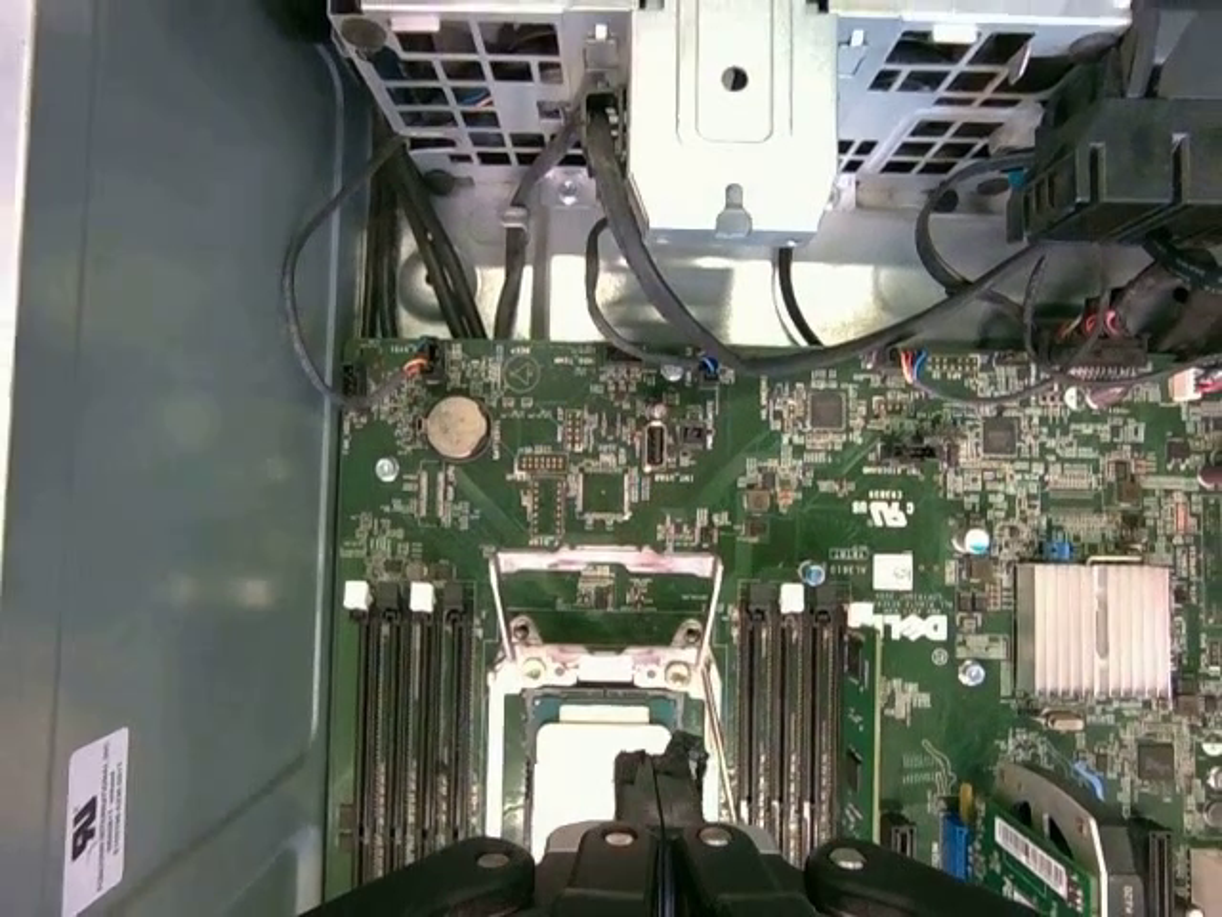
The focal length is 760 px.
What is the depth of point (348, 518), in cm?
25.3
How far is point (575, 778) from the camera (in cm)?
24.0
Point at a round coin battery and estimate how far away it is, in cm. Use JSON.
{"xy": [457, 425], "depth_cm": 24.9}
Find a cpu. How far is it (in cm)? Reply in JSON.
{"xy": [568, 776], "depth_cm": 24.0}
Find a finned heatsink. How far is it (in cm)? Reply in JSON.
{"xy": [1093, 625], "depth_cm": 24.1}
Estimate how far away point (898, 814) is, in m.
0.25
